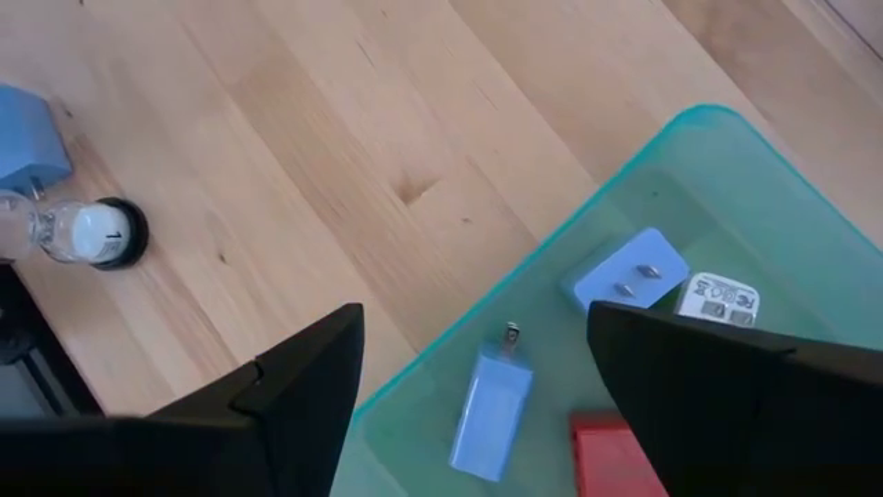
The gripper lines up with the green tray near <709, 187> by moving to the right.
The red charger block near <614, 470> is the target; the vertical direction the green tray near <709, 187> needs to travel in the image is down.
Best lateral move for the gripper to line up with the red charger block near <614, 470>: right.
